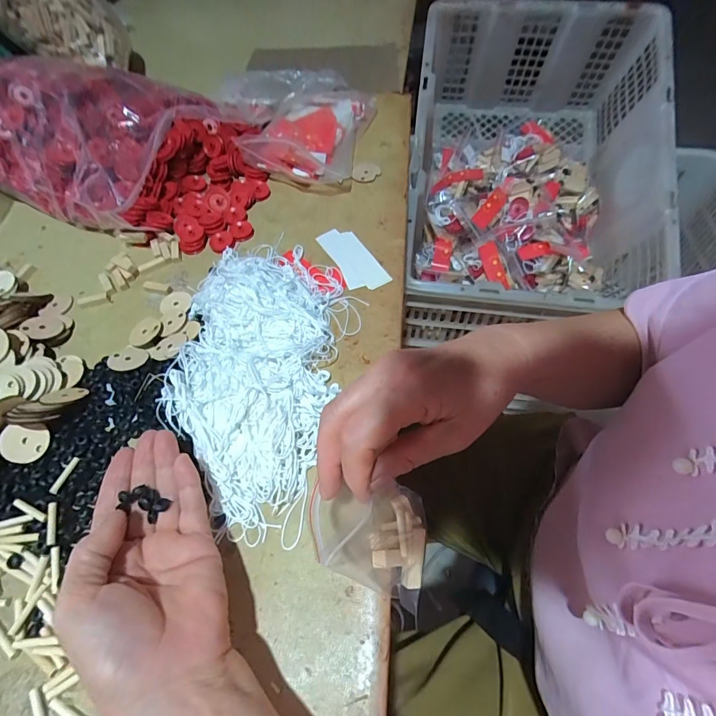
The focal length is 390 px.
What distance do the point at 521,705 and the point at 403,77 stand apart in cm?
85.8

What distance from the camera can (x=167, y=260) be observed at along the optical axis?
1.473ft

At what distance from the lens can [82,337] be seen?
0.405 metres

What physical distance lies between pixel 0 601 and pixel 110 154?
1.486 ft

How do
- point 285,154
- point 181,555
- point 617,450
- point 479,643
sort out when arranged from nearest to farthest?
point 181,555, point 617,450, point 479,643, point 285,154

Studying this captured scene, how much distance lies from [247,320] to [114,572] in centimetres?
21.2

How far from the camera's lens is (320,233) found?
467mm

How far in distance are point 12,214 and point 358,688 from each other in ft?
2.127

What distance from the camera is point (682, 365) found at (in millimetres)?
261

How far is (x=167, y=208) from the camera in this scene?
0.490 m

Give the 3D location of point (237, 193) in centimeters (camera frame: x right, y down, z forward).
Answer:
(-15.0, -20.6, 49.0)

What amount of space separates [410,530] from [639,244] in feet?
1.765

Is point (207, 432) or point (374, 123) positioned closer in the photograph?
point (207, 432)

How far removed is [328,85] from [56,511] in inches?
23.57

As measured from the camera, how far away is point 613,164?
2.085ft

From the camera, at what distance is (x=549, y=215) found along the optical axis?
22.71 inches

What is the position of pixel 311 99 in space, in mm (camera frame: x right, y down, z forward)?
(-66, -368, 559)

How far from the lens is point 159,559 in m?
0.246

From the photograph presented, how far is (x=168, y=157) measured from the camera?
1.621ft

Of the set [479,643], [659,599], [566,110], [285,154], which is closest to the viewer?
[659,599]

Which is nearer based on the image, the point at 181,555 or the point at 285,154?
the point at 181,555

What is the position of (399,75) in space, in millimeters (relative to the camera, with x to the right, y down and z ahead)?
(71, -483, 671)

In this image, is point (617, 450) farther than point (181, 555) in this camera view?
Yes
